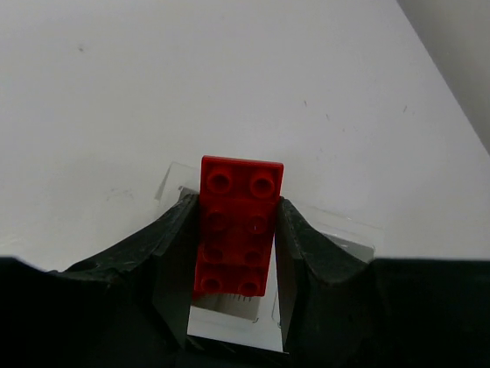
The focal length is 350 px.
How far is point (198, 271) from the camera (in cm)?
14.9
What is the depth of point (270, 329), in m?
0.232
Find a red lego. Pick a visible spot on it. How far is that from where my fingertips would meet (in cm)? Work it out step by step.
Where the fingertips would meet: at (236, 205), depth ≈ 14.9 cm
Red lego: at (239, 189), depth ≈ 14.1 cm
Ahead = object depth - fingertip depth = 14.1 - 14.9 = -0.8 cm
Right of the fingertips ≈ 0.2 cm
Down from the fingertips ≈ -0.7 cm
Total distance = √(ahead² + right² + down²) = √((-0.8)² + 0.2² + (-0.7)²) = 1.1 cm
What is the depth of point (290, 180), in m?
0.421
